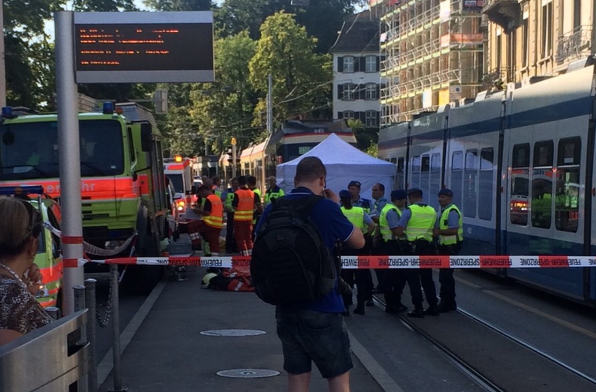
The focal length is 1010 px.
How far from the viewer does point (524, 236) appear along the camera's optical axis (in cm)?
1498

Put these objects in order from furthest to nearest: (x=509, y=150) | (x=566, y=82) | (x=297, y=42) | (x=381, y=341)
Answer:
1. (x=297, y=42)
2. (x=509, y=150)
3. (x=566, y=82)
4. (x=381, y=341)

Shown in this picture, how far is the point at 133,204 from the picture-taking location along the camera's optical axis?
15.2m

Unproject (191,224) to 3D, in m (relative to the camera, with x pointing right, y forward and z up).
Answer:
(-2.05, 19.35, -0.55)

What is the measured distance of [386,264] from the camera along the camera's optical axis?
35.3ft

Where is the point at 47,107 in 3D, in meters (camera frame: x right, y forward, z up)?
(-10.80, 43.40, 3.82)

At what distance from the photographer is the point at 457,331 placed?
38.2 ft

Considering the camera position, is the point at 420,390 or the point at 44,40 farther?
the point at 44,40

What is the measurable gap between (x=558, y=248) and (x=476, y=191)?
483 centimetres

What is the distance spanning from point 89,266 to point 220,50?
191ft

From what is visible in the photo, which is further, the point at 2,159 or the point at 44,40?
the point at 44,40

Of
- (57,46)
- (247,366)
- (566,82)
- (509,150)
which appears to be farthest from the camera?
(509,150)

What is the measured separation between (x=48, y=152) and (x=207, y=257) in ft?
20.6

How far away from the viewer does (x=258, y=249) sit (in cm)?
580

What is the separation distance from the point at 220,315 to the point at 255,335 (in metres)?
1.89

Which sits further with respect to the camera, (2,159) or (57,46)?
(2,159)

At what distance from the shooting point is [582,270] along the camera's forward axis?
12154 millimetres

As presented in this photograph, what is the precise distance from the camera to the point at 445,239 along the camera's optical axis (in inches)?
517

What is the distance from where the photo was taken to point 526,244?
1482 cm

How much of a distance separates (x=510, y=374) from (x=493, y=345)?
1616mm

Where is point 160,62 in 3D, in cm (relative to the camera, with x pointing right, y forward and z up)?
(-112, 824, 110)

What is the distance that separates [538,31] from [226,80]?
3849 centimetres

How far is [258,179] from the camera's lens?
42.7m
